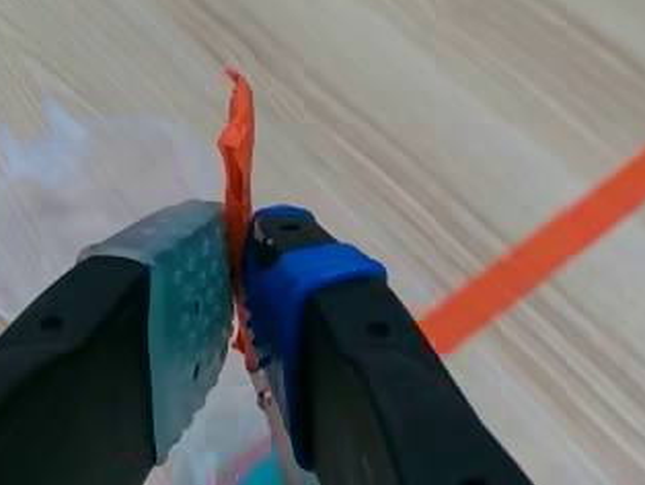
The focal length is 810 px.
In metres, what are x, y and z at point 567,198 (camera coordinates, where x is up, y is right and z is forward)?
(0.021, 0.114, 0.373)

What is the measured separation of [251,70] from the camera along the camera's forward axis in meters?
0.441

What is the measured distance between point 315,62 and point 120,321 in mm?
361

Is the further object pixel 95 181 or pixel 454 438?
pixel 95 181

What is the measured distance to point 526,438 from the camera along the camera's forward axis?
0.317 meters

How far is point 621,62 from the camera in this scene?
412mm

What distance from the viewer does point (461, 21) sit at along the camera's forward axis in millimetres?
442

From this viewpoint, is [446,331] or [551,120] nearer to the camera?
[446,331]

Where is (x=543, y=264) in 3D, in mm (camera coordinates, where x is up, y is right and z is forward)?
(-9, 97, 356)

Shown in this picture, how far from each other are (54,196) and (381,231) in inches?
6.68

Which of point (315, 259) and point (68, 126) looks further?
point (68, 126)

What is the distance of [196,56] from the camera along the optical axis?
1.485 feet

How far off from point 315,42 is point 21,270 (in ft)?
0.650

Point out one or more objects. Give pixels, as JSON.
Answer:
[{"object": "red tag", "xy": [239, 171]}, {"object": "empty beaker", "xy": [58, 194]}]

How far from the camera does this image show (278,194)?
394mm

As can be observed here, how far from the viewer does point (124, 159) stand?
0.418 meters

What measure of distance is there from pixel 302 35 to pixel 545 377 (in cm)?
23.4

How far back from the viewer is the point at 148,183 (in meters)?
0.408
